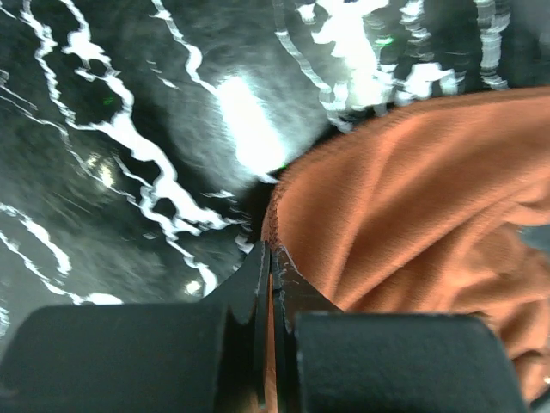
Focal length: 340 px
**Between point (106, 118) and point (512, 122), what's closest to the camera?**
point (106, 118)

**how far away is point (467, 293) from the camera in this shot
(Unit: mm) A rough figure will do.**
219 mm

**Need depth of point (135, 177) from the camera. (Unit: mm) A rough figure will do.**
134 mm

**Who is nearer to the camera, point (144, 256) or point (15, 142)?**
point (15, 142)

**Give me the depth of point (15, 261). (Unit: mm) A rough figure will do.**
131 mm

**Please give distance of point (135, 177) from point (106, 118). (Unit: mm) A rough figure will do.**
24 mm

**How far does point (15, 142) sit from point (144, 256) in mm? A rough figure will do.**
64 mm

